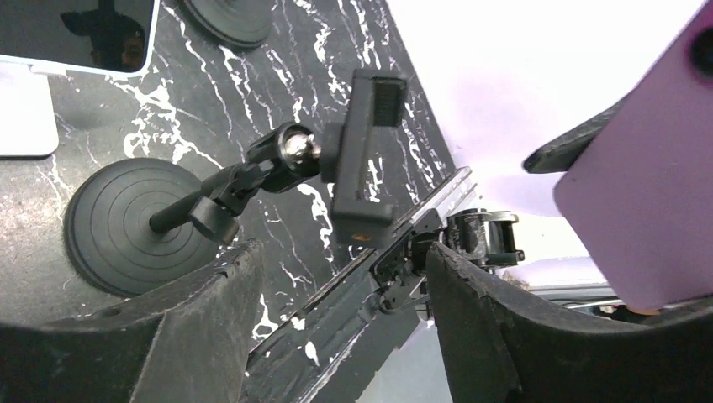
Quick one: depth of point x=494, y=34?
(1) 0.989 m (2) 0.610 m
2
Tell me the distance from the camera to point x=633, y=276.
(1) 0.161 m (2) 0.247 m
1
Please compare point x=515, y=32 and point x=689, y=206 and say which is nearer to the camera.
(1) point x=689, y=206 (2) point x=515, y=32
1
Tell me how far into the scene point x=225, y=364 sits, measured from the camera.
(1) 0.049 m (2) 0.103 m
2
From the viewpoint of this shot, is point x=662, y=162 under 0.05 m away?
(1) No (2) Yes
1
